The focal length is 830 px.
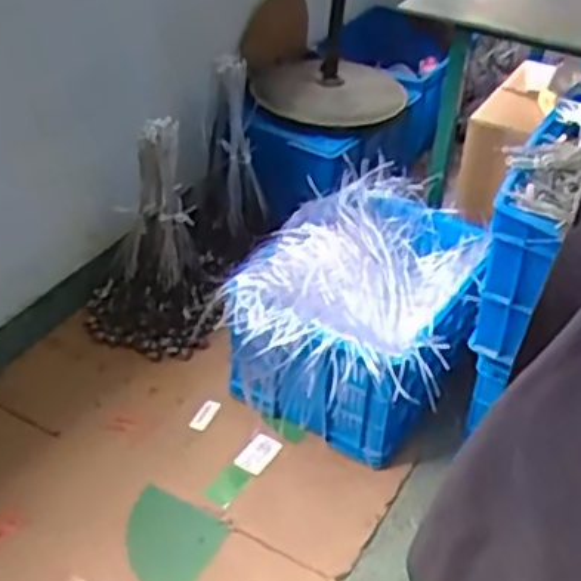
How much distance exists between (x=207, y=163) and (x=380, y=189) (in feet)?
1.335

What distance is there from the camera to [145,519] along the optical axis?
5.124 feet

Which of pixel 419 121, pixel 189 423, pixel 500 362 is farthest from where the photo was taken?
pixel 419 121

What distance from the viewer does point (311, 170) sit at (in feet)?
6.565

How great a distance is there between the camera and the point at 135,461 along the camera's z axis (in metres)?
1.640

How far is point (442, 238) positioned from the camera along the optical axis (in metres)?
1.860

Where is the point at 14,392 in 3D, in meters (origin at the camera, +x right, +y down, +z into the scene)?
(-0.607, 0.224, 1.826)

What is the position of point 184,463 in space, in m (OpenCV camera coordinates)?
(-0.214, 0.348, 1.676)

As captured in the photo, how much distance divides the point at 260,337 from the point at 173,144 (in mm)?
471

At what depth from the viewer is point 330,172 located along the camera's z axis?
1.993m

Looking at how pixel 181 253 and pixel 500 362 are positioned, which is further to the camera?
pixel 181 253

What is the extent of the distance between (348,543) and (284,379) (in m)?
0.342

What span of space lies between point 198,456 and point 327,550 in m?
0.323

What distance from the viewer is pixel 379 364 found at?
148.4cm

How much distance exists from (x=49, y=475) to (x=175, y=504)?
26.0cm

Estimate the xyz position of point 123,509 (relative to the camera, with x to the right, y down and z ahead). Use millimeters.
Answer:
(-314, 411, 1568)

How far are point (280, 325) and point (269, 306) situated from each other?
0.153ft

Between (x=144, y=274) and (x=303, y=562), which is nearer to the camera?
(x=303, y=562)

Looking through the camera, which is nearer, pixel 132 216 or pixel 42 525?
pixel 42 525

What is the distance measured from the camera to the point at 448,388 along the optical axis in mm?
1669

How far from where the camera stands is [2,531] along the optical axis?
60.71 inches

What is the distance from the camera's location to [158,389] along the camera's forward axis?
1826mm

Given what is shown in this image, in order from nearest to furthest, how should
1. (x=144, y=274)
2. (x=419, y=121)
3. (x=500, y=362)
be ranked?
(x=500, y=362) → (x=144, y=274) → (x=419, y=121)
